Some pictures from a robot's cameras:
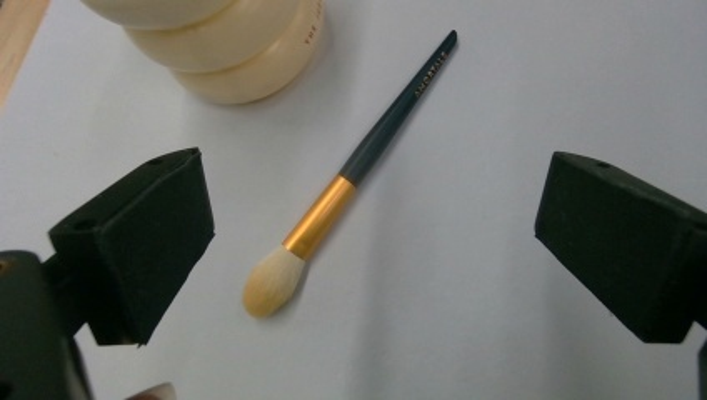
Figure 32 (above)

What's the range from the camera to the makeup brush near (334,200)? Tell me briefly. Looks like 18.5 cm.
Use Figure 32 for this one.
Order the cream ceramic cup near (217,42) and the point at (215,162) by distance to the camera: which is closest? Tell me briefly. Closer: the cream ceramic cup near (217,42)
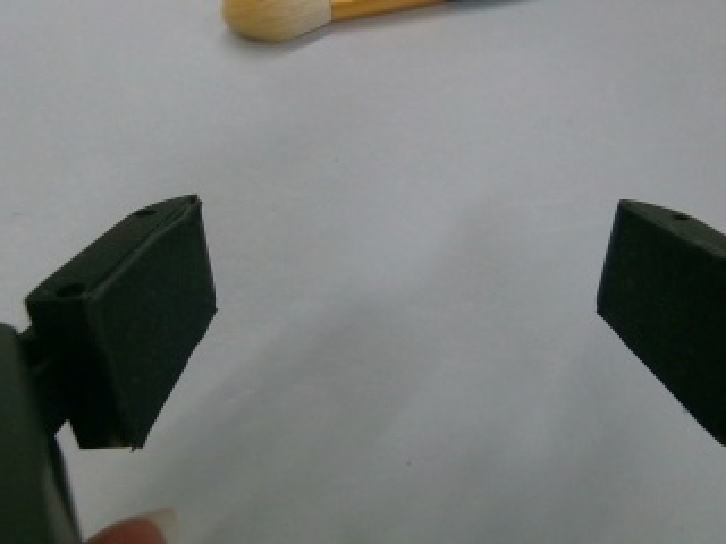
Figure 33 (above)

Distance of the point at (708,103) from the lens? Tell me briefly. The point at (708,103) sits about 17.0 cm away.
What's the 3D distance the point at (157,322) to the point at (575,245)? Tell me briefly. Estimated: 11.9 cm.
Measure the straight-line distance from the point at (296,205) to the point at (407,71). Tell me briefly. Somewhere around 6.6 cm.
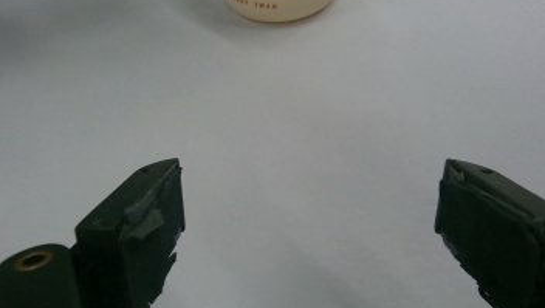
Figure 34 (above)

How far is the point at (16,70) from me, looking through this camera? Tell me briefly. Close to 26.9 cm.
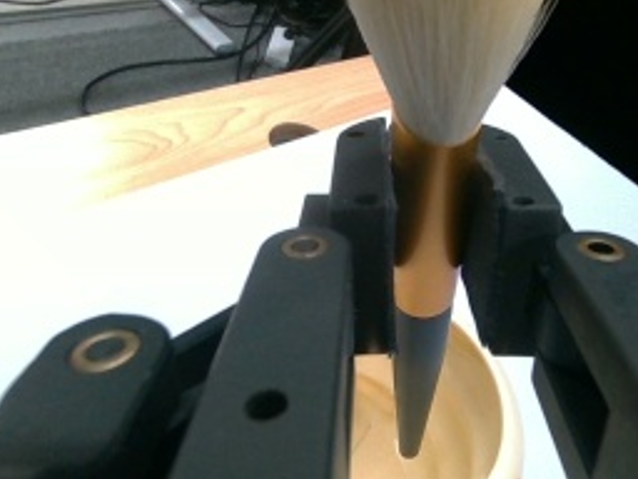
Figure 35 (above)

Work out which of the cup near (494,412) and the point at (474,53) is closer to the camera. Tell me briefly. The point at (474,53) is closer to the camera.
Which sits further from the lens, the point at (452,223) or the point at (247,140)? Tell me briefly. The point at (247,140) is further.
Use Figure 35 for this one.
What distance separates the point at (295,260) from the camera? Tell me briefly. Depth: 7.9 cm.
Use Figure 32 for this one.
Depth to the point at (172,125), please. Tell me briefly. About 23.7 cm from the camera.
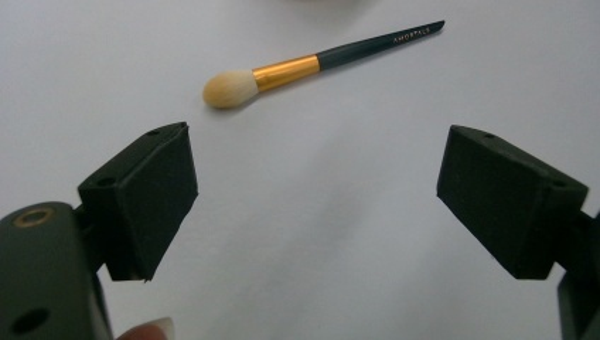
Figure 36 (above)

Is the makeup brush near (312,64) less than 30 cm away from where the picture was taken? Yes
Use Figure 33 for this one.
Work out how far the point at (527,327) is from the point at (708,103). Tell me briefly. Best guess: 11.3 cm.
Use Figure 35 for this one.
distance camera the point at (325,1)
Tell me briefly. I'd estimate 170.2 cm.
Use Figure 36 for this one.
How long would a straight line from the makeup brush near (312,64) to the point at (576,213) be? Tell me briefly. That's roughly 17.7 cm.
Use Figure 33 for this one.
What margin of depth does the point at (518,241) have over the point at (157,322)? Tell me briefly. About 6.7 cm further away.
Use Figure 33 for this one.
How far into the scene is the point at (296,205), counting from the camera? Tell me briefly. 15.1 cm from the camera.
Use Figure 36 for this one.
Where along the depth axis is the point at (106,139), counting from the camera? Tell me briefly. 20.9 cm from the camera.
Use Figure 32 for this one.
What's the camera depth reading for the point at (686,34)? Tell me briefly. It's about 17.8 cm away.
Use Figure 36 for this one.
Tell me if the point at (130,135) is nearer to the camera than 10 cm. No
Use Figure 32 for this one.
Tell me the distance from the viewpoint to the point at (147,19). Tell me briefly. The depth is 15.0 cm.
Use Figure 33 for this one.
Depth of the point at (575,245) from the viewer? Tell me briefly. Roughly 14.7 cm from the viewpoint.
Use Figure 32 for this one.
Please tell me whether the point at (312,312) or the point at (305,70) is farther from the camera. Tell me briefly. The point at (305,70).
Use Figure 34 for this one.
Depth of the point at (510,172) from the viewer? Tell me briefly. That's 17.9 cm.
